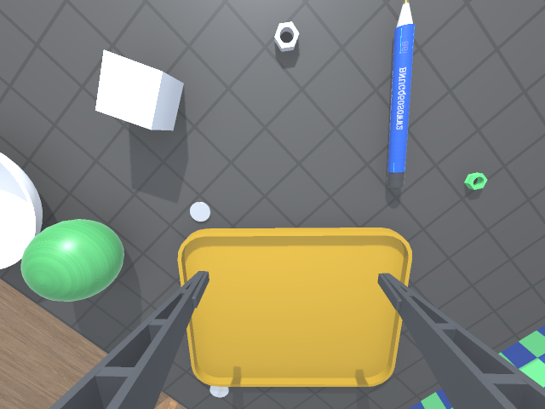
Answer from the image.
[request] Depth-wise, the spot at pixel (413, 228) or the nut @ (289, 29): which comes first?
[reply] nut @ (289, 29)
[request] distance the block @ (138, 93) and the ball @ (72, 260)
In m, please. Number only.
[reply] 0.129
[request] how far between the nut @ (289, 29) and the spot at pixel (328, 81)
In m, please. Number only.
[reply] 0.048
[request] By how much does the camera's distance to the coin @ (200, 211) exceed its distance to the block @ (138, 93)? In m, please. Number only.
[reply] 0.061
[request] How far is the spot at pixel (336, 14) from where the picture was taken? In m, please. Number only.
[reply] 0.185
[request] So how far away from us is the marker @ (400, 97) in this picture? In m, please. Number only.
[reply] 0.188
